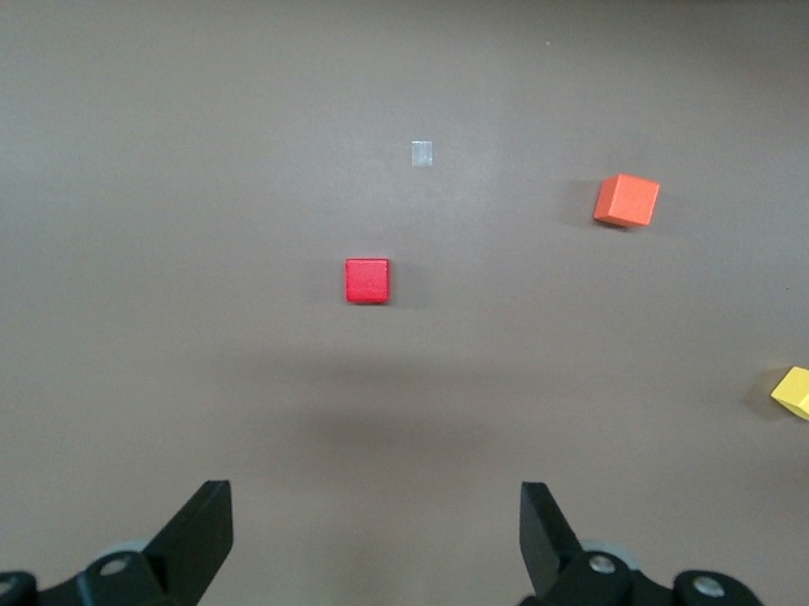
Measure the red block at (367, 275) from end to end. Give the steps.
Real span: about 4.9 cm
Edge pixels: (367, 259), (367, 302)
Apparent span = 302 - 259 = 43 px
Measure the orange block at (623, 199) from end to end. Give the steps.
Real span: about 6.1 cm
Edge pixels: (600, 194), (654, 207)
Apparent span = sqrt((654 - 600)^2 + (207 - 194)^2) = 56 px
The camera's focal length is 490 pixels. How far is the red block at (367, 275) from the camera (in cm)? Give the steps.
Depth = focal length * real span / apparent span = 490 * 4.9 / 43 = 55.8 cm
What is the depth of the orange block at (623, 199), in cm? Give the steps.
Depth = focal length * real span / apparent span = 490 * 6.1 / 56 = 53.4 cm
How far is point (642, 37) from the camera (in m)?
0.577
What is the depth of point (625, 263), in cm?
61.1
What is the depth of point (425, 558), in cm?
65.9
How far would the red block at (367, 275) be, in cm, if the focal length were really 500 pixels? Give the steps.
Depth = focal length * real span / apparent span = 500 * 4.9 / 43 = 57.0 cm
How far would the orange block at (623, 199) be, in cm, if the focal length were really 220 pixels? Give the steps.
Depth = focal length * real span / apparent span = 220 * 6.1 / 56 = 24.0 cm
